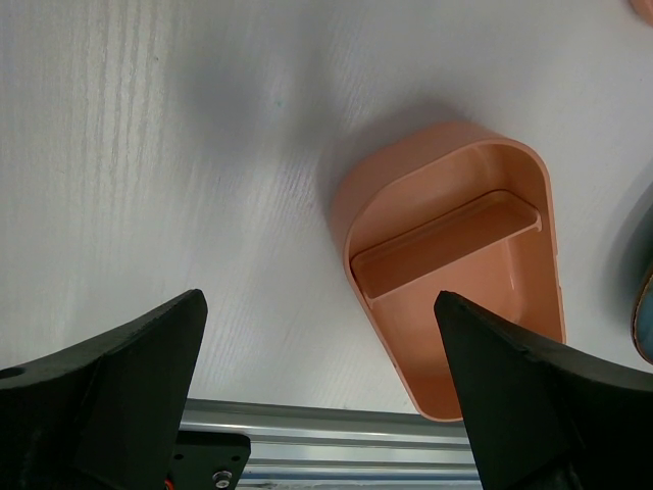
* **estimated depth of the aluminium rail at pixel <327, 439>:** 32 cm
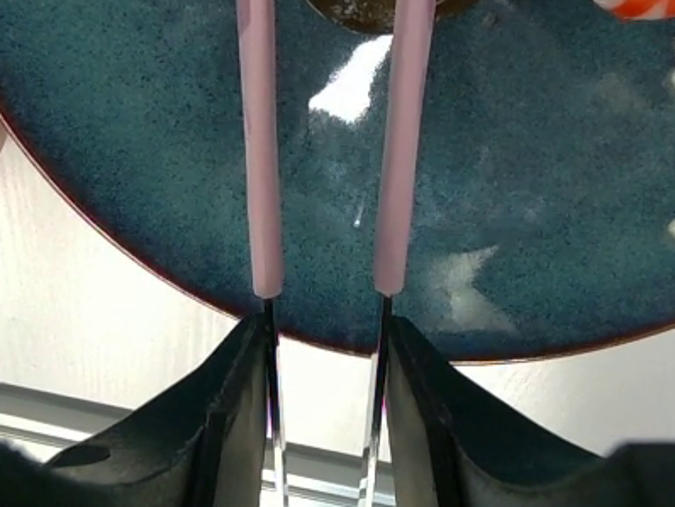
* **estimated depth of the teal plate at pixel <90, 82>:** 16 cm
